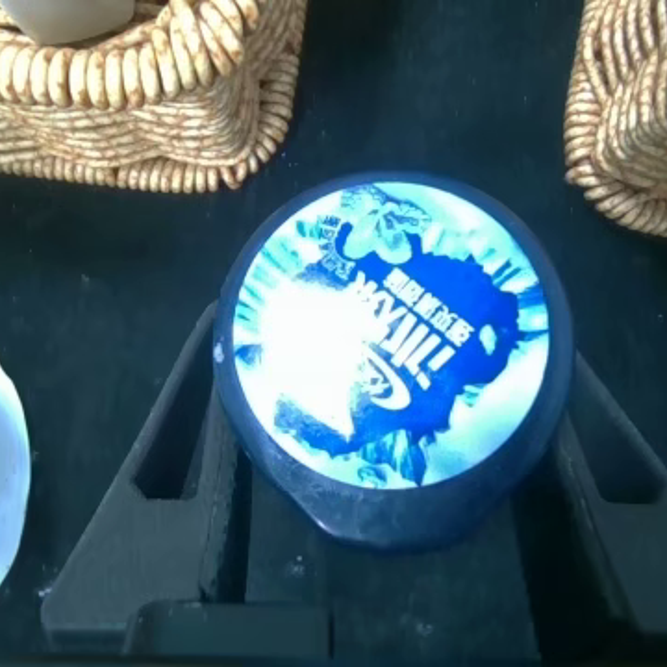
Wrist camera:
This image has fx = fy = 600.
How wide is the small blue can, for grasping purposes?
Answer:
5.4 cm
